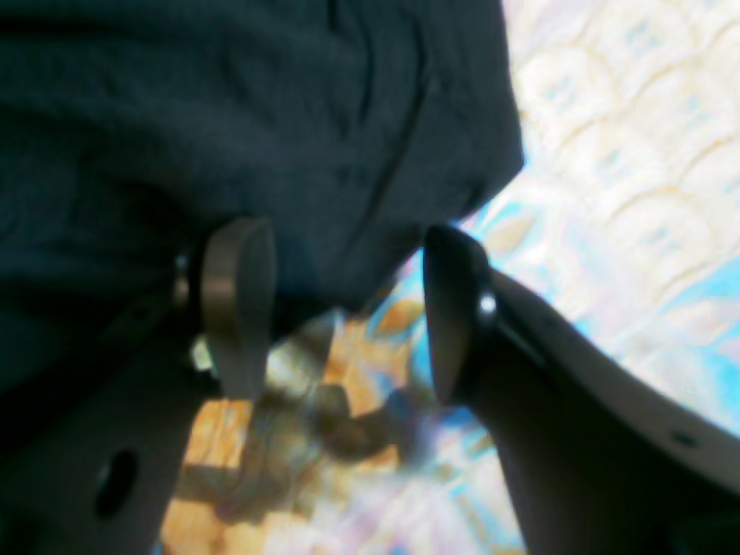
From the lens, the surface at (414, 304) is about 143 mm away.
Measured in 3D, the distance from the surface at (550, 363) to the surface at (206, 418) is 121 mm.
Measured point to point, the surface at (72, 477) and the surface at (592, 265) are 146 mm apart.
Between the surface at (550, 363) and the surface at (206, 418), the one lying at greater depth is the surface at (206, 418).
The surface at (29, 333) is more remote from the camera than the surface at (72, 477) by 62 mm.
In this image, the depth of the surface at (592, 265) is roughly 142 mm.
